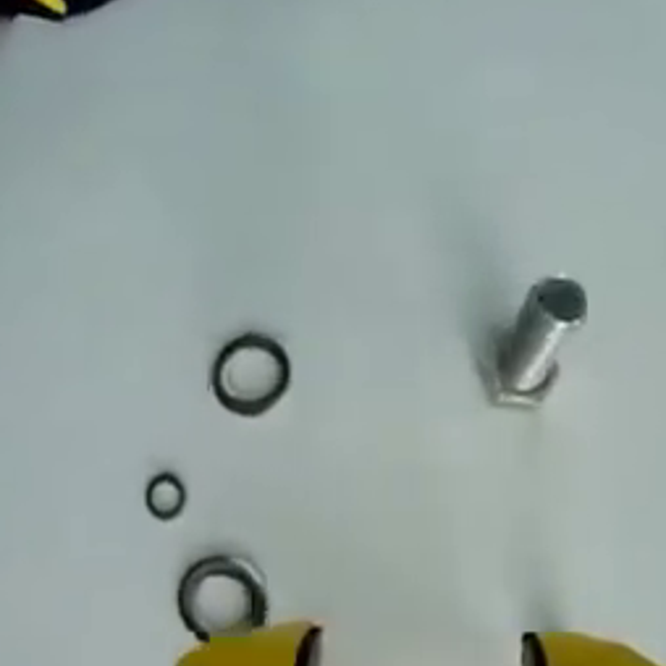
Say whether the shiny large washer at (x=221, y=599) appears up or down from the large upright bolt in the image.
down
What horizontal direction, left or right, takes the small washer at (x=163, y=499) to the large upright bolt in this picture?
right
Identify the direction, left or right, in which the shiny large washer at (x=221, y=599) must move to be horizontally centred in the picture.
right
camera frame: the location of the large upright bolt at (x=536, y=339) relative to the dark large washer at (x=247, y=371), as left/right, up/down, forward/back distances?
104 mm to the right, 8 mm up, 47 mm back
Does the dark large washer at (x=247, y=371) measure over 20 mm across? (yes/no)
yes
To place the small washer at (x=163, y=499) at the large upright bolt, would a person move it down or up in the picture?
up
